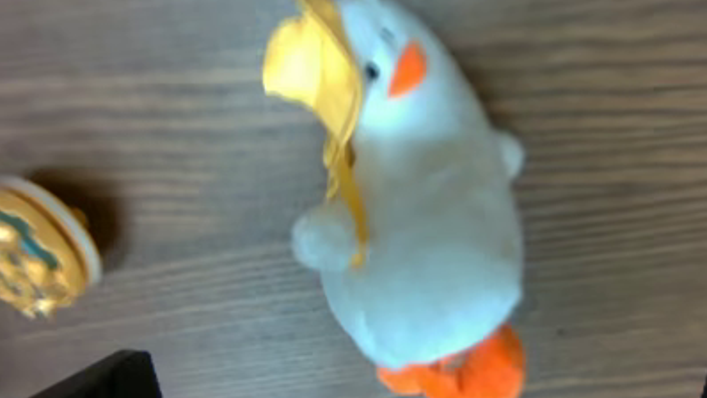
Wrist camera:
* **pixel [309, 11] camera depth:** 17.2 cm
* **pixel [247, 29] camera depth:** 22.3 cm
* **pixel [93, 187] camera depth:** 25.0 cm
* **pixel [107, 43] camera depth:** 23.0 cm
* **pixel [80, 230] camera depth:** 22.7 cm
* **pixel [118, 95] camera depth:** 23.6 cm
